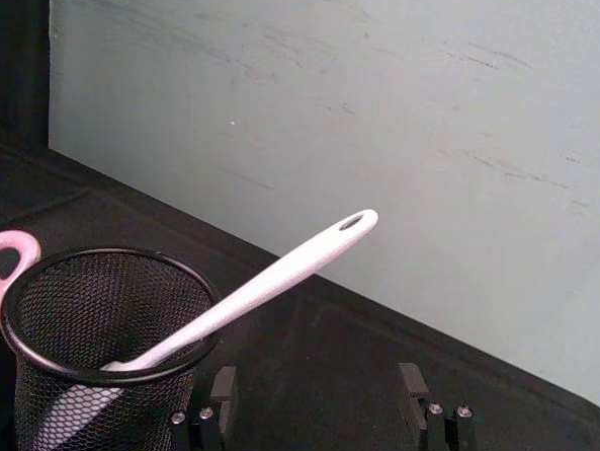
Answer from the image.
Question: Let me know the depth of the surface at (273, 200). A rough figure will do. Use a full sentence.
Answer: The surface at (273, 200) lies at roughly 77 cm from the camera.

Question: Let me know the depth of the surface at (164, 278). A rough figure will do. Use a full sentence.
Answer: The surface at (164, 278) lies at roughly 22 cm from the camera.

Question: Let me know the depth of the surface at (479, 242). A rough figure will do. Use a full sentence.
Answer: The surface at (479, 242) lies at roughly 69 cm from the camera.

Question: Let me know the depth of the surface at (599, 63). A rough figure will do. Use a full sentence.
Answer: The surface at (599, 63) lies at roughly 56 cm from the camera.

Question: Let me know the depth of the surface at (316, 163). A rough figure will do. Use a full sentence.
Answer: The surface at (316, 163) lies at roughly 72 cm from the camera.

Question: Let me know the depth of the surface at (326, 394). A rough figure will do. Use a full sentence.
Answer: The surface at (326, 394) lies at roughly 30 cm from the camera.

